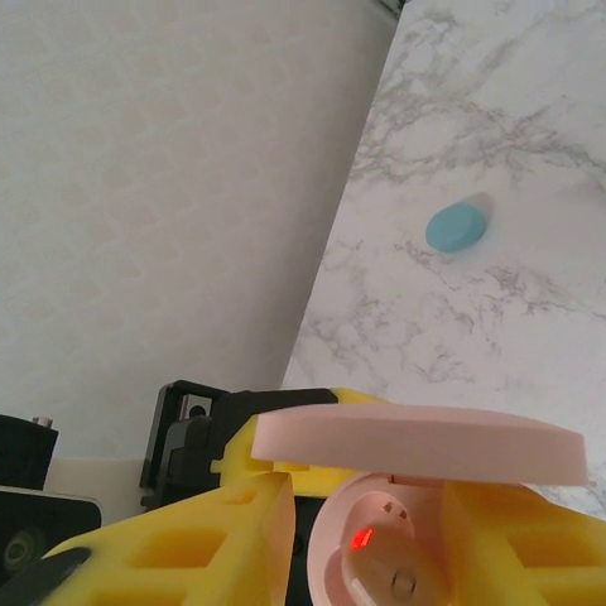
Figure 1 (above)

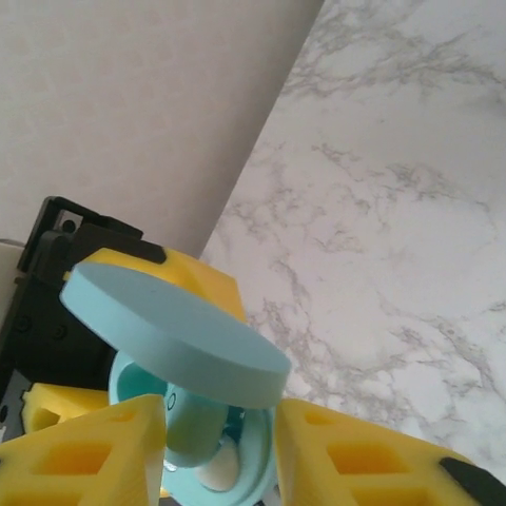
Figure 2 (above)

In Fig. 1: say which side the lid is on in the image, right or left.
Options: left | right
right
